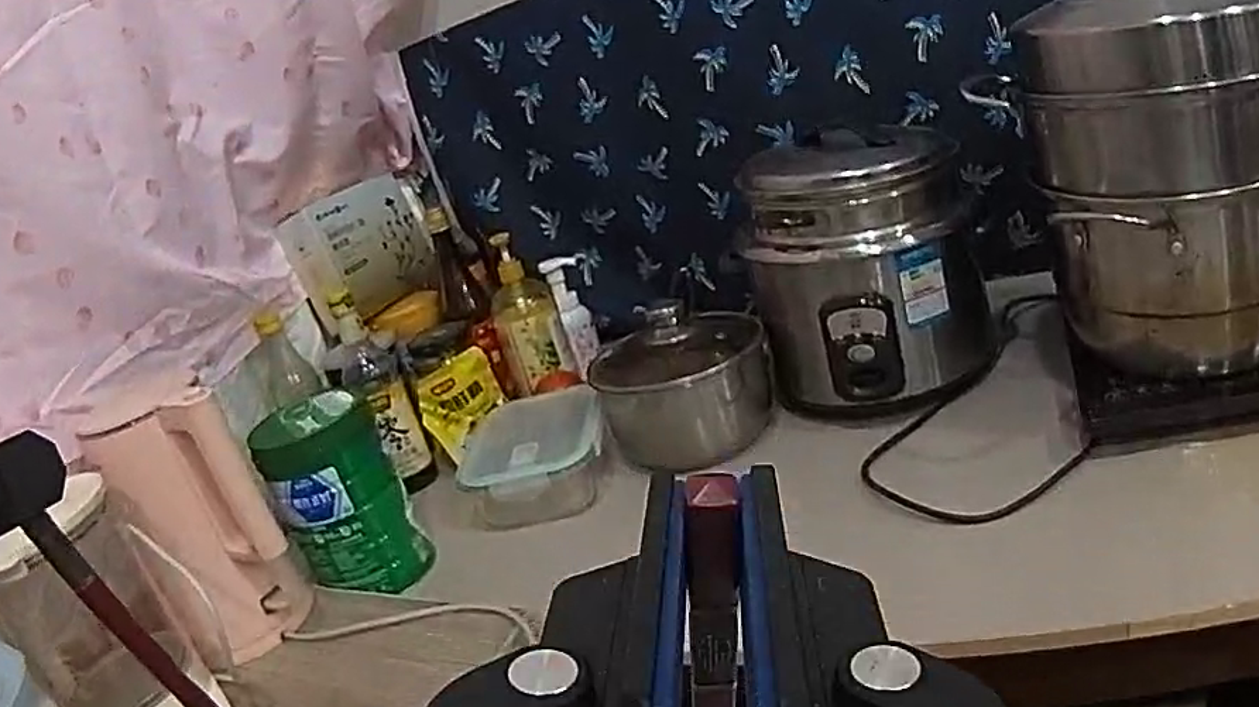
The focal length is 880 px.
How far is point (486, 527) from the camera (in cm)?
84.4
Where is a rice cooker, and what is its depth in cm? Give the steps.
Pixel: (863, 263)
Edge pixels: (753, 288), (971, 249)
Size in pixels = √((971 − 753)² + (288 − 249)²) = 221 px
Physical size ≈ 21.8 cm
Depth = focal length × physical size / size in pixels = 880 × 21.8 / 221 = 86.8 cm
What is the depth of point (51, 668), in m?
0.496
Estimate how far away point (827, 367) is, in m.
0.842
